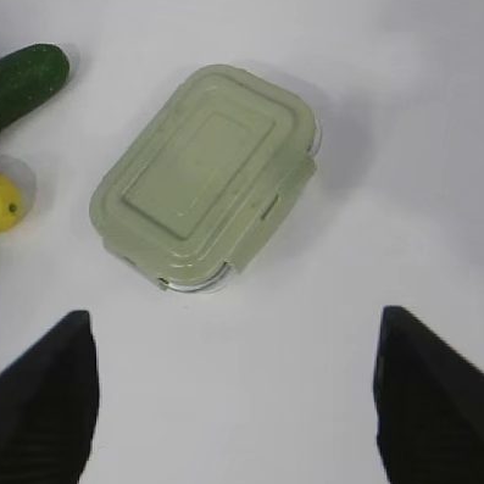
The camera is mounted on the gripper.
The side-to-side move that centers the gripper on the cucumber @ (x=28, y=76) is 5.9 inches to the left.
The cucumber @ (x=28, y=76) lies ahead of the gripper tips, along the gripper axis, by 14.6 inches.
